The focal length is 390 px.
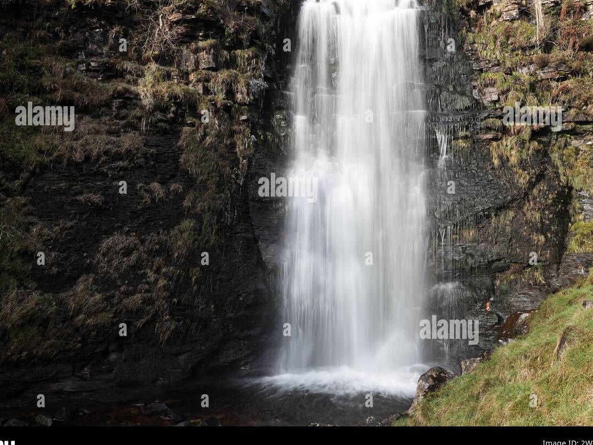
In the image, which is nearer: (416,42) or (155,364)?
(155,364)

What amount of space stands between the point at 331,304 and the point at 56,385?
7557mm

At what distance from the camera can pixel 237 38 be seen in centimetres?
1433

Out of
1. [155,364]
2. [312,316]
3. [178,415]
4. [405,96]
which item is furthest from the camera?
[405,96]

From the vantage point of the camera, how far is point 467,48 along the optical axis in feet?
51.1

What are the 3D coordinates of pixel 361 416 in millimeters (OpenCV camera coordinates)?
(1427, 4297, 8888)

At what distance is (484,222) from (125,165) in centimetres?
1120

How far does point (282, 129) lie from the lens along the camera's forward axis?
1372 centimetres

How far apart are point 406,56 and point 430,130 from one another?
3.61 m

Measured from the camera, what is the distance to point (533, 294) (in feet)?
40.1

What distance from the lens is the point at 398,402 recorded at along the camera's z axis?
9543mm

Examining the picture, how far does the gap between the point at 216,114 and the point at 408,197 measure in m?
6.96

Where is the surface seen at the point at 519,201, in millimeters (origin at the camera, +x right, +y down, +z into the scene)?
(7198, -679, 12899)

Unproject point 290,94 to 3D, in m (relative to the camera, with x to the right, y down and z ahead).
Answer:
(-0.23, -4.81, 14.70)

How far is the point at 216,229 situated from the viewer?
11.7m

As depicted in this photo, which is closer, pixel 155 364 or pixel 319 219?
pixel 155 364

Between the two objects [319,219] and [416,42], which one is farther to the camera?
[416,42]

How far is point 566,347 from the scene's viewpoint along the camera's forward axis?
251 inches

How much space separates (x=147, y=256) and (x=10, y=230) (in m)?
3.29

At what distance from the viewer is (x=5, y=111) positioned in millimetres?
10937

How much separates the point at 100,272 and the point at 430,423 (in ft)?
27.6

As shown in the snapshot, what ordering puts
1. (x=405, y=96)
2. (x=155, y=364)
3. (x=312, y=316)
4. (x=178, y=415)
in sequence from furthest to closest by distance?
(x=405, y=96), (x=312, y=316), (x=155, y=364), (x=178, y=415)

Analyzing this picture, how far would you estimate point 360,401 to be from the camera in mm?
9601
